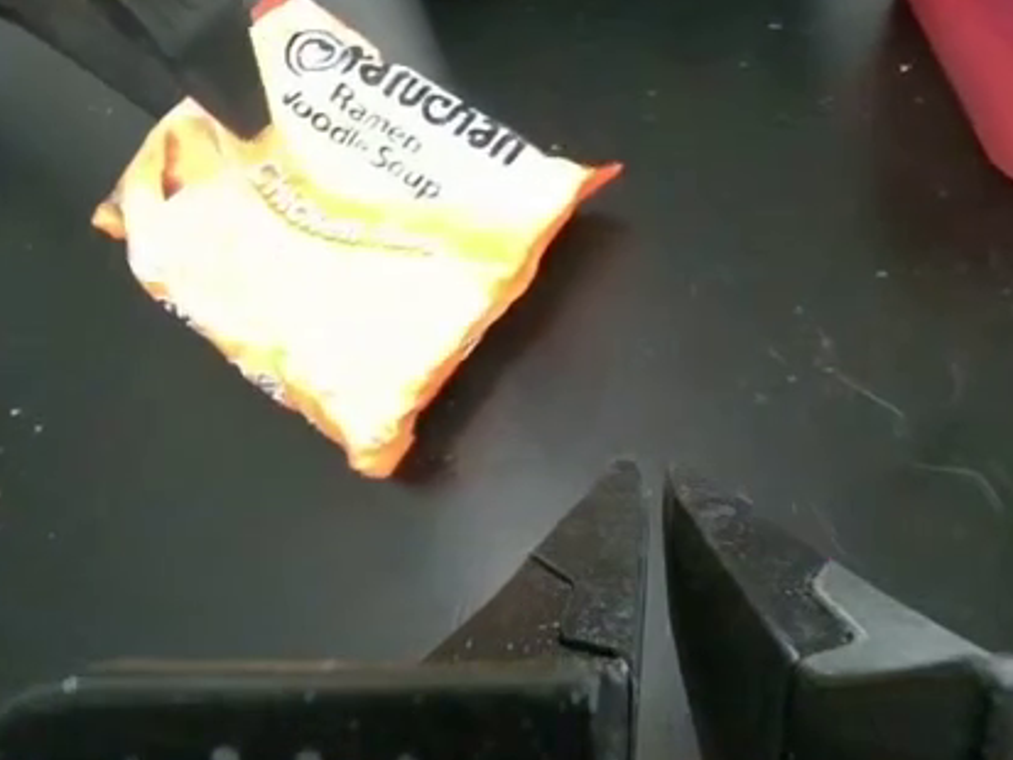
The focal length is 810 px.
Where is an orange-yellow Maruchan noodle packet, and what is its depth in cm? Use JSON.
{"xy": [337, 239], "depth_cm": 24.0}
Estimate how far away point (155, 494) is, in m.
0.26
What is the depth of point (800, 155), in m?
0.27
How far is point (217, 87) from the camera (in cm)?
21.1
